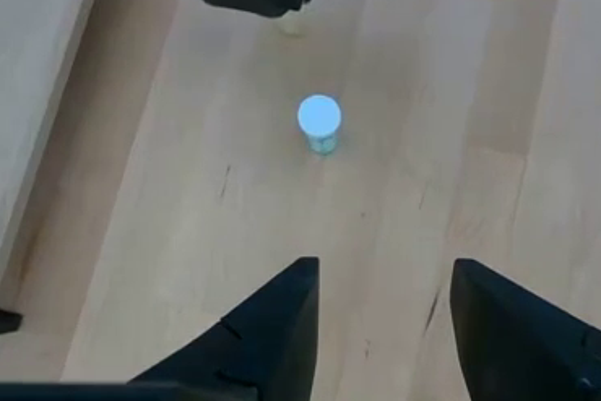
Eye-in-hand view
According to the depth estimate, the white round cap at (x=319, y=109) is 0.327 meters from the camera.
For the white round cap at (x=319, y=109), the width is 0.026 meters.
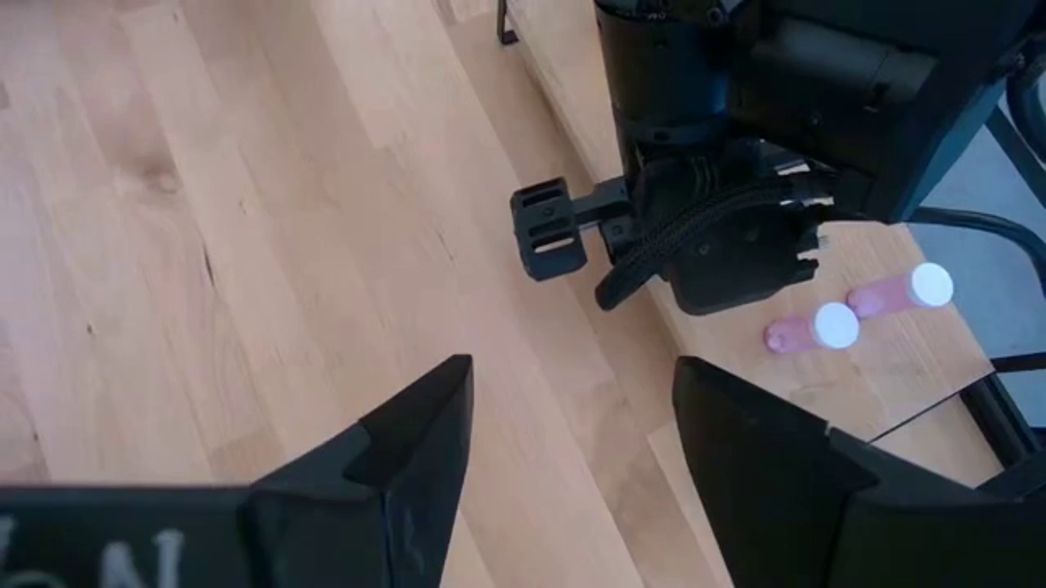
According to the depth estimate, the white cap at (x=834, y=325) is 0.300 meters from the camera.
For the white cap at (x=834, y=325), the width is 0.028 meters.
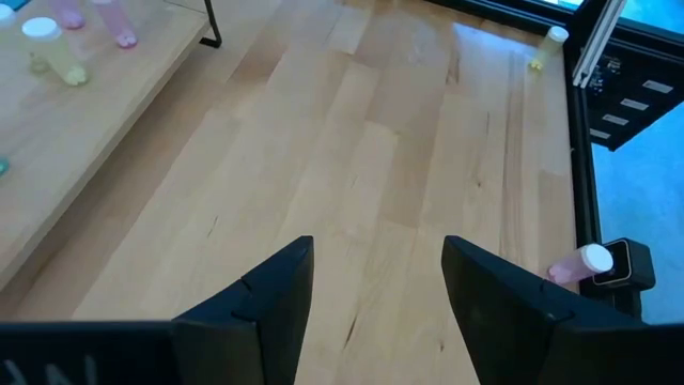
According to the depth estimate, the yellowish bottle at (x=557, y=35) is 0.499 meters from the camera.
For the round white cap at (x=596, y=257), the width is 0.028 meters.
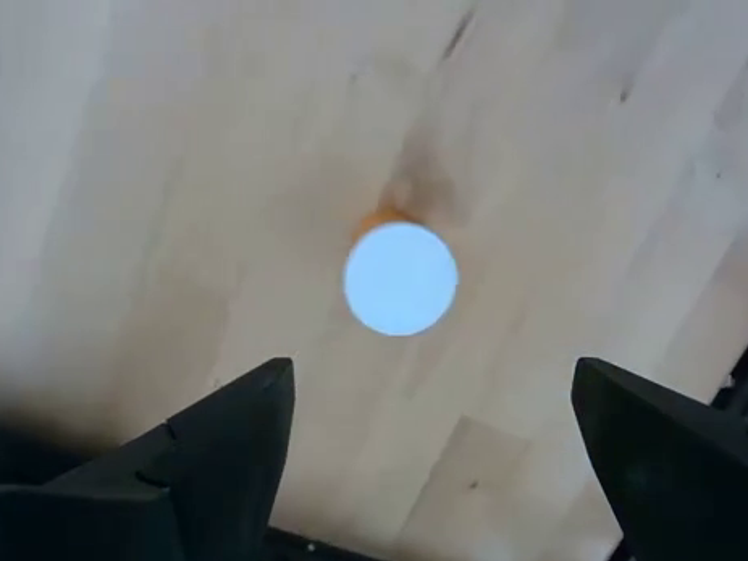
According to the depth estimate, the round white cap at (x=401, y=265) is 0.206 meters from the camera.
